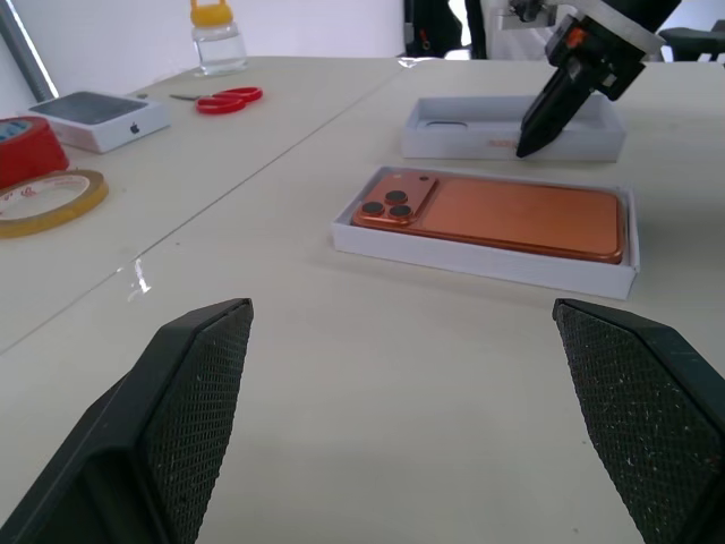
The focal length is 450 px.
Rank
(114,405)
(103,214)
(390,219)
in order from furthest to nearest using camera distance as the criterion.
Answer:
(103,214)
(390,219)
(114,405)

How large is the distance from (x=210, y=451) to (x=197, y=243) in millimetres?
267

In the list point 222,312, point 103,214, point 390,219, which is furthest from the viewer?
point 103,214

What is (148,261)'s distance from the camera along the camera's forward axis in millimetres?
308

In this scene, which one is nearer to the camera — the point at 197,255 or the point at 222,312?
the point at 222,312

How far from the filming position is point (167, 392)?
0.207ft

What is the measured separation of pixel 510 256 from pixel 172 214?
26.3 cm

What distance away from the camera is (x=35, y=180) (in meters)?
0.421

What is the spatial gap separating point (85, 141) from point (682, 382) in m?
0.581

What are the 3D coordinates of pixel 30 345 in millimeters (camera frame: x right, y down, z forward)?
(-191, 42, 252)

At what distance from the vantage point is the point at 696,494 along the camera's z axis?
60 mm

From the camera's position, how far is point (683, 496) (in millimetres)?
62

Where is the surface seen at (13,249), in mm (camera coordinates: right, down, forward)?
(-273, -18, 343)

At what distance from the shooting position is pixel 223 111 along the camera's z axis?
561 millimetres

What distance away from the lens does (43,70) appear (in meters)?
0.838

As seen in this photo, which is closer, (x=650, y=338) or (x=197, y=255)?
(x=650, y=338)

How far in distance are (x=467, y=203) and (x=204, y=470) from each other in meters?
0.252

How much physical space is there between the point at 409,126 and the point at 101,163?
1.068ft

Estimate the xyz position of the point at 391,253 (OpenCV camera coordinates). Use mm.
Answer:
(18, -12, 283)

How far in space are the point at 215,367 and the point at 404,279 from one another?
7.72 inches

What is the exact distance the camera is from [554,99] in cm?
32.9

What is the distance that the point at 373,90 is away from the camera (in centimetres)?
58.7

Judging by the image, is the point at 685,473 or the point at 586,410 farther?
the point at 586,410
